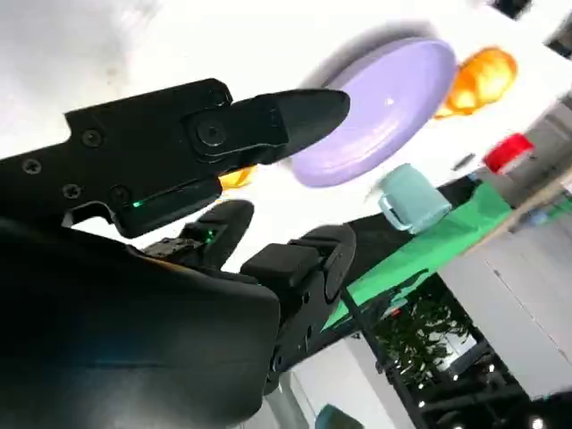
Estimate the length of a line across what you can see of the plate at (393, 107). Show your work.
Physical size ~ 18.3 cm
Opposite edges: (294, 173), (448, 46)
Size in pixels = sqrt((448 - 294)**2 + (173 - 46)**2) = 200 px
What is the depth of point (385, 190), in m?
0.57
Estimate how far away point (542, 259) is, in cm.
215.8
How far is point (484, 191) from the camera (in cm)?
105.9
